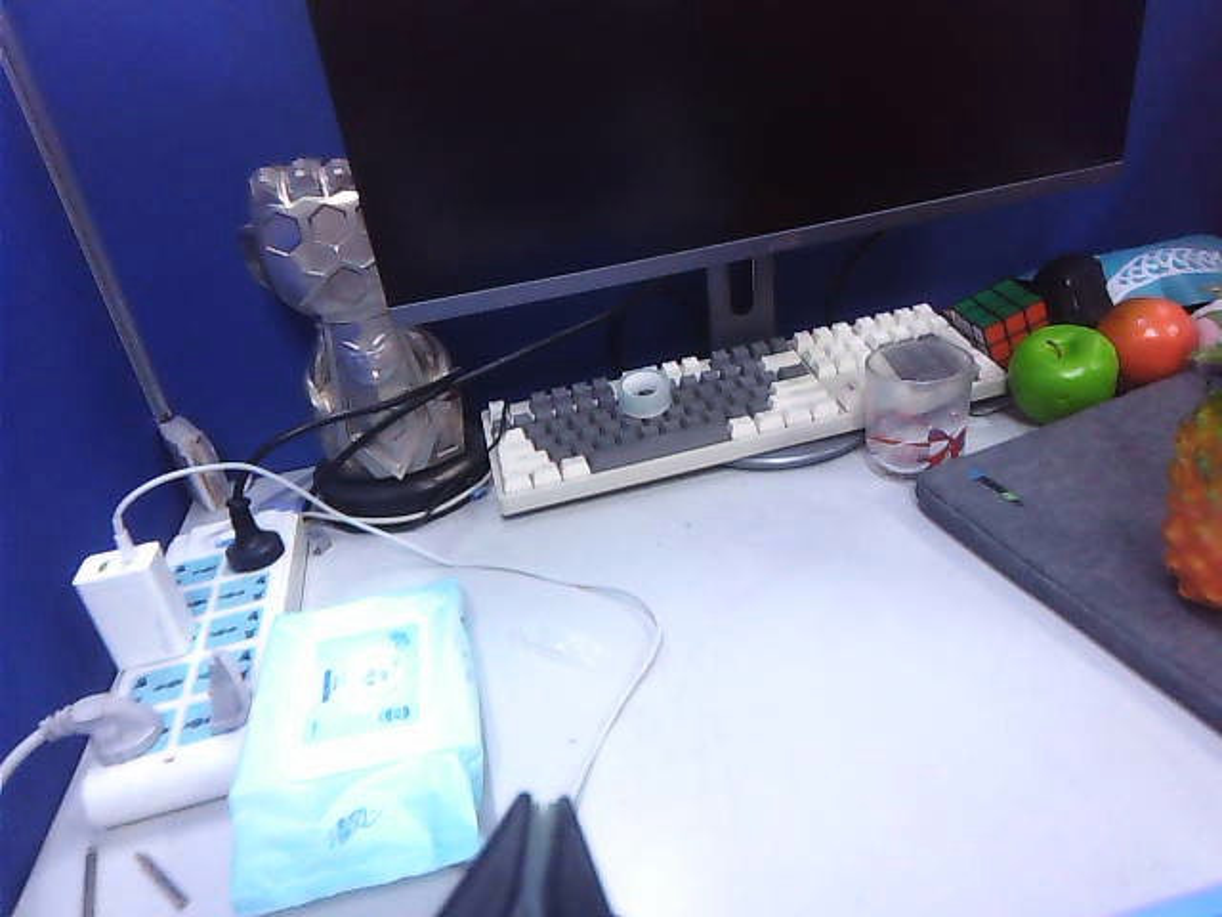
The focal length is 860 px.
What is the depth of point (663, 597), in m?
0.591
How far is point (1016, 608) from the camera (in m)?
0.537
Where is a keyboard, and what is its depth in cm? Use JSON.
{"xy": [592, 438], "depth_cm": 72.4}
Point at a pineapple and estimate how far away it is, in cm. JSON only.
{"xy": [1194, 505], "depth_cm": 47.6}
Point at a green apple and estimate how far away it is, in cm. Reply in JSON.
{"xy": [1062, 367], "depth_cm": 68.5}
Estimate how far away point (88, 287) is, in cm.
68.4
